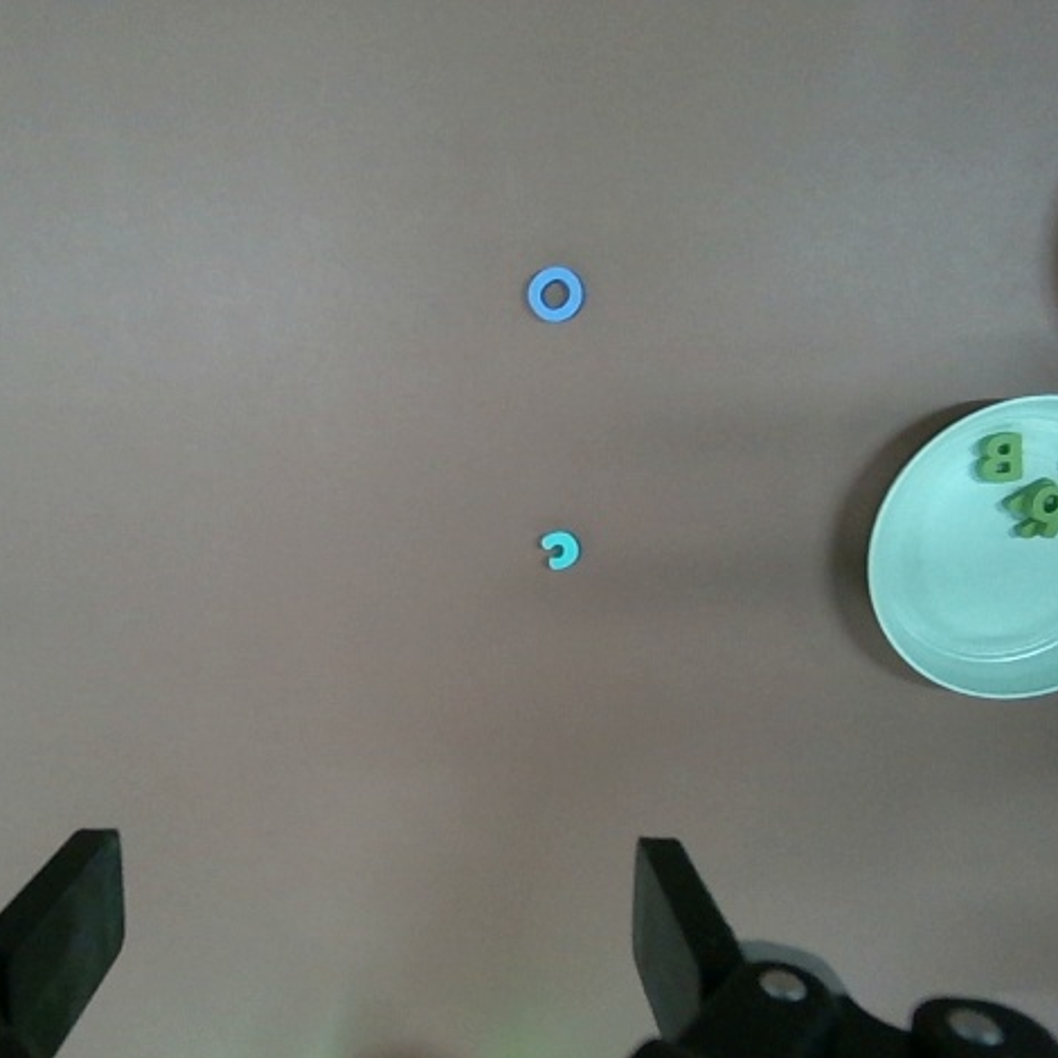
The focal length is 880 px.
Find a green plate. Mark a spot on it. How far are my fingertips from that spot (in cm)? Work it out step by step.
Where the fingertips would meet: at (380, 879), depth ~ 16.4 cm
Green plate: at (1000, 613), depth ~ 57.6 cm
Forward = object depth - fingertip depth = 57.6 - 16.4 = 41.2 cm
Right of the fingertips ~ 38.7 cm
Down from the fingertips ~ -2.0 cm
Total distance = sqrt(forward**2 + right**2 + down**2) = sqrt(41.2**2 + 38.7**2 + (-2.0)**2) = 56.6 cm
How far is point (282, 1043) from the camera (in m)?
0.675
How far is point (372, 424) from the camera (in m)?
0.564
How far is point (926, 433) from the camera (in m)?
0.556
